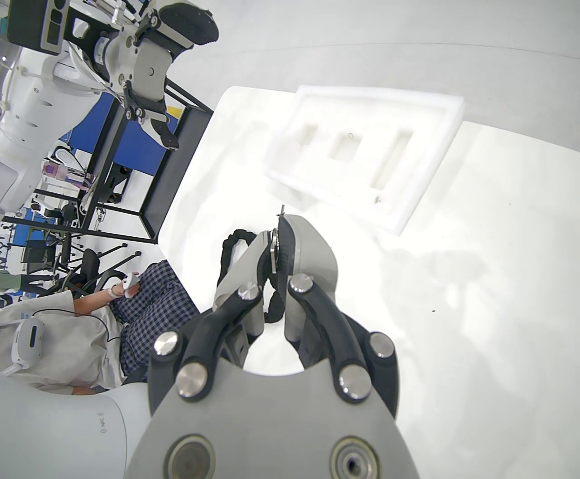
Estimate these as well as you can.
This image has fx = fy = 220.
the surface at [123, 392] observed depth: 44 centimeters
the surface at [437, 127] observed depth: 29 centimeters
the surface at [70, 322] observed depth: 78 centimeters
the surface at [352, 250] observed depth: 37 centimeters
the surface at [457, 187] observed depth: 29 centimeters
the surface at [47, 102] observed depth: 28 centimeters
